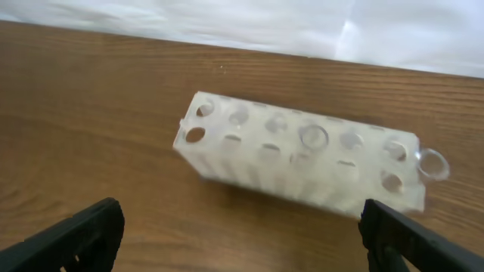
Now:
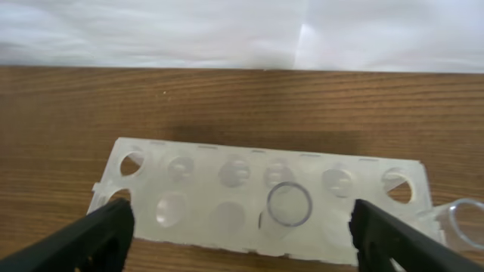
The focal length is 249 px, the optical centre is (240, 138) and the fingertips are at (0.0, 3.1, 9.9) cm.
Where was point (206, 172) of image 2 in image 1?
[256, 122]
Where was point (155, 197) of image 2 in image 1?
[220, 134]
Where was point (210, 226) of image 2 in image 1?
[255, 158]
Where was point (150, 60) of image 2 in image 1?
[211, 38]
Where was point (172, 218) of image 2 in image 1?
[230, 150]
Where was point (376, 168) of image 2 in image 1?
[381, 135]
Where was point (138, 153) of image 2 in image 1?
[208, 104]
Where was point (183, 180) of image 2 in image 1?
[239, 126]
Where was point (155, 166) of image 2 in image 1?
[221, 114]
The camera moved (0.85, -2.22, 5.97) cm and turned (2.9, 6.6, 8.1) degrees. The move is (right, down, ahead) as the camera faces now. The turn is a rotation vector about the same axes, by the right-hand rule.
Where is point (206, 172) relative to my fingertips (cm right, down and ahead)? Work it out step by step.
Same point in image 1: (256, 122)
Lens distortion: small
Without the rotation = (256, 122) rotated by (-2.9, -6.6, -8.1) degrees = (226, 135)
Shift in y = 135 - 172 = -37 px
Pixels from centre = 135 - 138 = -3 px
Depth = (focal length × move down - pixels from centre × move ahead) / shift = (249 × (-2.22) - (-3) × 5.97) / (-37) = (-552.78 - (-17.91)) / (-37) = -534.87 / (-37) = 14.5 cm
Right of the camera = (x - centre x) × depth / focal length = (206 - 240) × 14.5 / 249 = -2.0 cm
Down from the camera = (y - centre y) × depth / focal length = (172 - 138) × 14.5 / 249 = 2.0 cm
From the fingertips = (right, down, depth) - fingertips = (-2.0, 2.0, 14.5) - (0.0, 3.1, 9.9) = (-2.0, -1.1, 4.6) cm
Between the fingers? no
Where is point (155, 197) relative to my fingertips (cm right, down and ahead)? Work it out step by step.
Same point in image 1: (220, 134)
Lens distortion: small
Without the rotation = (220, 134) rotated by (-2.9, -6.6, -8.1) degrees = (191, 152)
Shift in y = 152 - 197 = -45 px
Pixels from centre = 152 - 138 = 14 px
Depth = (focal length × move down - pixels from centre × move ahead) / shift = (249 × (-2.22) - 14 × 5.97) / (-45) = (-552.78 - 83.58) / (-45) = -636.36 / (-45) = 14.1 cm
Right of the camera = (x - centre x) × depth / focal length = (155 - 240) × 14.1 / 249 = -4.8 cm
Down from the camera = (y - centre y) × depth / focal length = (197 - 138) × 14.1 / 249 = 3.3 cm
From the fingertips = (right, down, depth) - fingertips = (-4.8, 3.3, 14.1) - (0.0, 3.1, 9.9) = (-4.8, 0.2, 4.2) cm
Between the fingers? no
